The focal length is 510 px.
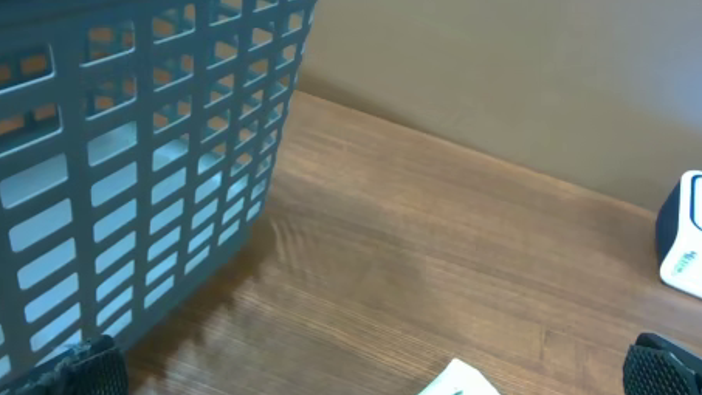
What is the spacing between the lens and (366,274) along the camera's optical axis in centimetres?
45.3

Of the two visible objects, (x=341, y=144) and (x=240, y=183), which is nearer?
(x=240, y=183)

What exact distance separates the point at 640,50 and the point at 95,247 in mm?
571

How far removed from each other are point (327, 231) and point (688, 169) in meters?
0.455

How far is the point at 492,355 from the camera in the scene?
1.326 feet

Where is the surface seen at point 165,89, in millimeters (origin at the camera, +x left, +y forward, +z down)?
(84, 232, -49)

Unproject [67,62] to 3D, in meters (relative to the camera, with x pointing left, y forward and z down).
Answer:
(0.099, 0.178, -0.047)

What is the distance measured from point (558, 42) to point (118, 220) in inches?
19.60

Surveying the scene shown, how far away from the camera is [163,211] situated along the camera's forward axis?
0.284 meters

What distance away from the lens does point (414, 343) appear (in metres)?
0.401

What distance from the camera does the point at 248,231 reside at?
43.4 centimetres

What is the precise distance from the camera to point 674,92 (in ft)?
1.816

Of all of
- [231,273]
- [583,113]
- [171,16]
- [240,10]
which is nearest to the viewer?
[171,16]

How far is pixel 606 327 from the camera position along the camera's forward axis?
45.0 centimetres

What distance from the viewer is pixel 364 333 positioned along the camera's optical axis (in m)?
0.400

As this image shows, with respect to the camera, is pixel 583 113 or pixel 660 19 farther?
pixel 583 113

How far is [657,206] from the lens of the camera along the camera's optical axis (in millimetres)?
631

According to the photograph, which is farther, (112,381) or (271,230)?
(271,230)

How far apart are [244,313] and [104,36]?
248mm

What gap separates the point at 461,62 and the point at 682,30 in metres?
0.246

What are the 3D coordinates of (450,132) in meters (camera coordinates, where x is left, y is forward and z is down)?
(-0.137, 0.683, -0.089)

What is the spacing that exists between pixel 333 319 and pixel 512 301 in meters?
0.169

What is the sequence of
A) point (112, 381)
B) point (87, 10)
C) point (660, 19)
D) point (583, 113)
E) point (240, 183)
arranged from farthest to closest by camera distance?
point (583, 113)
point (660, 19)
point (240, 183)
point (87, 10)
point (112, 381)
